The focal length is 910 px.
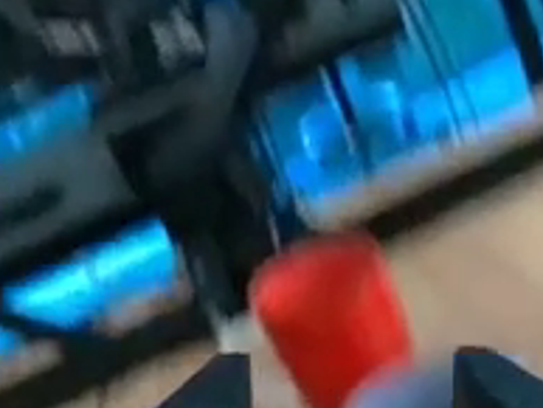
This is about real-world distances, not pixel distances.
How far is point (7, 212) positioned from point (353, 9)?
0.536 meters

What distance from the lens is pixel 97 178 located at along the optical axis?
1201mm

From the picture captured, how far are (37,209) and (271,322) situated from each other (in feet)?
2.391

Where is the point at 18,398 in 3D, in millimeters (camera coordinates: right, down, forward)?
(-225, 173, 804)

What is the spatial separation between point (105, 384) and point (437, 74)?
2945mm

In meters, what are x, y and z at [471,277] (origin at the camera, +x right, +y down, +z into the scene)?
(0.153, 0.056, 0.698)

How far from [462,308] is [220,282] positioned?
0.733ft

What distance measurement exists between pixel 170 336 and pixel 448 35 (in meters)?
2.936

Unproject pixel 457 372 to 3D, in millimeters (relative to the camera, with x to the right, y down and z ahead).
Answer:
(21, 20, 105)

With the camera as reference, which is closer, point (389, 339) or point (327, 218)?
point (389, 339)

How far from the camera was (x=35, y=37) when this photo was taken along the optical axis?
553 millimetres

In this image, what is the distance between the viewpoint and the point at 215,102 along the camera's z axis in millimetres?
752

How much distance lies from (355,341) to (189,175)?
0.898 ft

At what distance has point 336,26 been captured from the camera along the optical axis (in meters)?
1.086

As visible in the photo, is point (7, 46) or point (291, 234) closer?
point (7, 46)

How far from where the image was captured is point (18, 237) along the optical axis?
1.136 m

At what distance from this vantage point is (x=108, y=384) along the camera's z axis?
0.793 meters

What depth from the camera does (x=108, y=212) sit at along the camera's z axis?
1111 mm

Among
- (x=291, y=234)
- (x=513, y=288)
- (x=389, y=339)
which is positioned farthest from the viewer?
(x=291, y=234)

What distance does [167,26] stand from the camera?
1.982 ft

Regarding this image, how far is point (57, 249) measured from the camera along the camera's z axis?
1117mm

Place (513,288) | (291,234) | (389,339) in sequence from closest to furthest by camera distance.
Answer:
(389,339)
(513,288)
(291,234)
